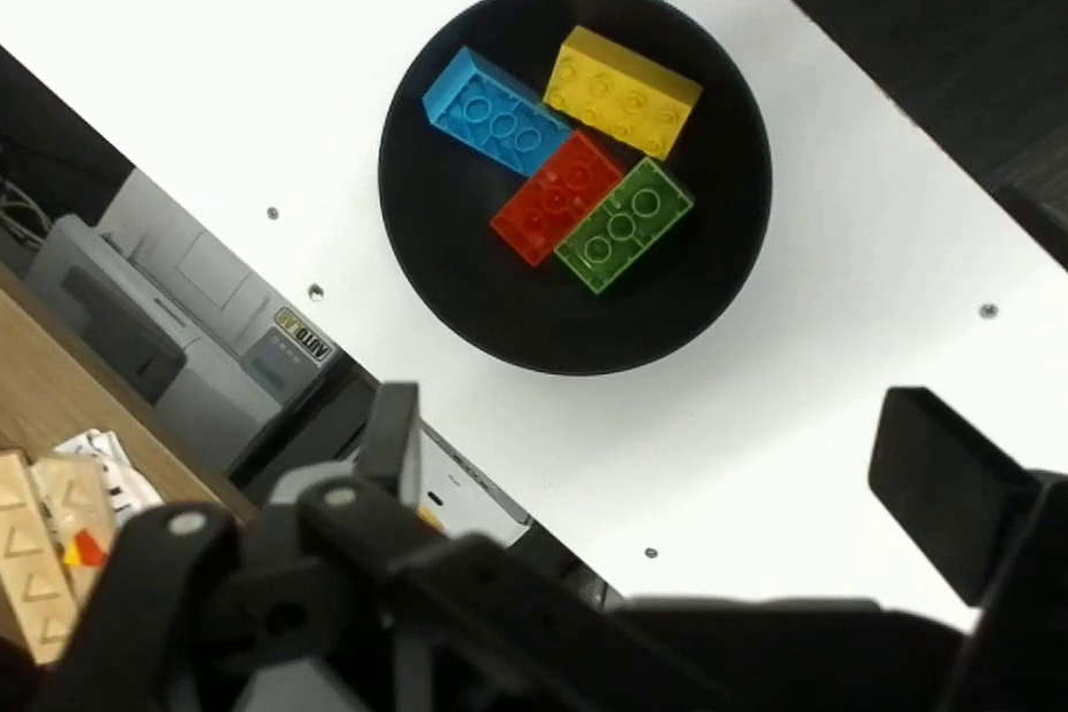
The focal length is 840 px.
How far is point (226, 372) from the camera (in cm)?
122.5
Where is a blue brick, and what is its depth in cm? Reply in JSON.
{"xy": [491, 111], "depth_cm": 37.9}
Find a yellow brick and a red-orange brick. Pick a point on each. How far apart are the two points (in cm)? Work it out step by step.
Yellow brick: at (617, 95), depth ≈ 35.9 cm
Red-orange brick: at (560, 194), depth ≈ 40.5 cm
Offset across the image ≈ 3.8 cm
Depth offset = 40.5 - 35.9 = 4.6 cm
Total distance = sqrt(offset across the image^2 + depth offset^2) = sqrt(3.8^2 + 4.6^2) = 6.0 cm
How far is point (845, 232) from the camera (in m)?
0.40
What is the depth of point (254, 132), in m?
0.46
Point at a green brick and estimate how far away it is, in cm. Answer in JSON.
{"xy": [626, 224], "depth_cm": 39.2}
